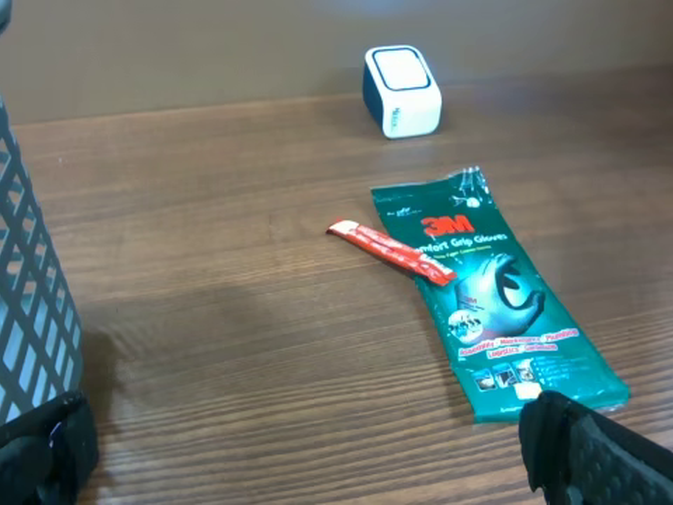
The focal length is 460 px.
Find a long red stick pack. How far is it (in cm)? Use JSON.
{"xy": [362, 236], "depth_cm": 49.0}
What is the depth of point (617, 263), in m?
0.491
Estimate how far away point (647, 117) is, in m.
0.720
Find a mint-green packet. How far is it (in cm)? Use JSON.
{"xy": [520, 351], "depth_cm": 38.8}
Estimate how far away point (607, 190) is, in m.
0.582
